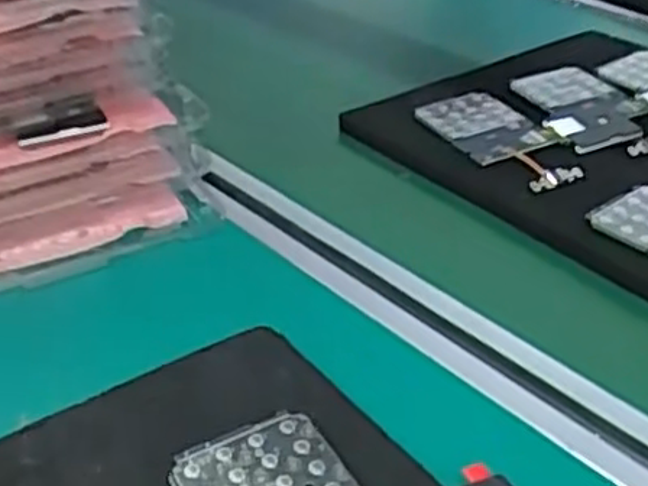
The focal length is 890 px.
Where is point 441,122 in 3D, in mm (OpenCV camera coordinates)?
(74, -76, 566)

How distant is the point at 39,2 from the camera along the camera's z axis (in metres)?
0.418

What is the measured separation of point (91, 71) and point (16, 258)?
10.3 centimetres

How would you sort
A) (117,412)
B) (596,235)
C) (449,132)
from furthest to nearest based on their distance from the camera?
1. (449,132)
2. (596,235)
3. (117,412)

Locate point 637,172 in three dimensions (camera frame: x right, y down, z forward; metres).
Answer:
(0.176, -0.040, 0.515)

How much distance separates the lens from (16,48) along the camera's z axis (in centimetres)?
42.6

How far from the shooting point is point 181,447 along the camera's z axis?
1.072ft

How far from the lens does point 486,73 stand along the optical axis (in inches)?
25.56

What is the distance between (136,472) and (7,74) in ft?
0.722

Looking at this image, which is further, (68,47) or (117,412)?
(68,47)

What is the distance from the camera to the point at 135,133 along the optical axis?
462 millimetres

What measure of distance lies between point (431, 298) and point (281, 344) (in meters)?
0.080

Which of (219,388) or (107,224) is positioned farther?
(107,224)

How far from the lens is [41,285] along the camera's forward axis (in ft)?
1.421

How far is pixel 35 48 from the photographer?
0.430m

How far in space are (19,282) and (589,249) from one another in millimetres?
287

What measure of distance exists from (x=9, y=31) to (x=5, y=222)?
96mm

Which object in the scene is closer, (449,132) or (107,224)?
(107,224)

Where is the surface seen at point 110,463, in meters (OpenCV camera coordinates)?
(-0.078, 0.081, 0.319)

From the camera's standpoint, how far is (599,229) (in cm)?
46.4

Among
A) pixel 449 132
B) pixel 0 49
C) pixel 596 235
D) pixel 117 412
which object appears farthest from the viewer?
pixel 449 132

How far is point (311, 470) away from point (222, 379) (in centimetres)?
6.5

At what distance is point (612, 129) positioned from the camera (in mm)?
557
